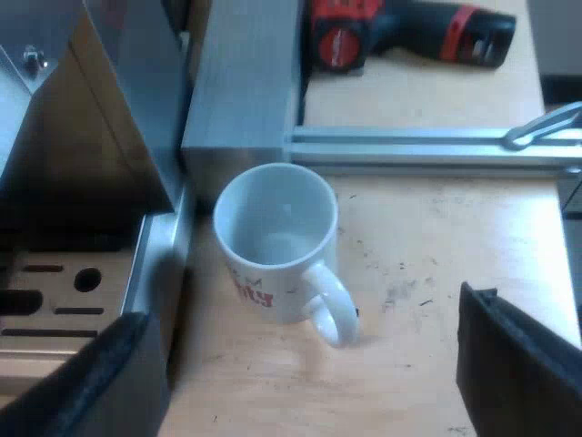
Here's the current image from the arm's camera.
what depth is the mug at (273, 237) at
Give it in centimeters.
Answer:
42.8 centimeters
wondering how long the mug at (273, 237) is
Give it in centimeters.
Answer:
11.7 centimeters
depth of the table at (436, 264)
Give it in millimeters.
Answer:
433 millimeters
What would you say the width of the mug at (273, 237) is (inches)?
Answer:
2.7 inches
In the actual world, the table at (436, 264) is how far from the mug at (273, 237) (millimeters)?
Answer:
129 millimeters
